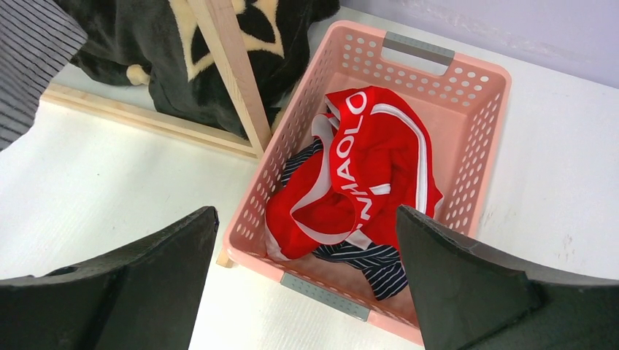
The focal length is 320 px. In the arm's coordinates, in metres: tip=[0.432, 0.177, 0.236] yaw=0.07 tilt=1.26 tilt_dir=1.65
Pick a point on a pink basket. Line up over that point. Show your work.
Pink basket: at (456, 100)
Where the gripper would land: (310, 262)
Offset right in the picture ≈ 0.184 m
Offset up in the picture ≈ 0.195 m
Picture right, in the arm's axes = (cos(yaw), sin(yaw)) = (cos(0.07), sin(0.07)) = (0.998, 0.070)
Picture up, in the arm's axes = (-sin(yaw), cos(yaw)) = (-0.070, 0.998)
Move = offset right × picture right + offset up × picture up = 0.184 × (0.998, 0.070) + 0.195 × (-0.070, 0.998) = (0.170, 0.207) m
New position = tip + move = (0.432, 0.177) + (0.170, 0.207) = (0.602, 0.384) m
Distance to move = √(0.170² + 0.207²) = 0.268 m
Already lined up (within 0.02 m)? 0.268 ≥ 0.02, so no
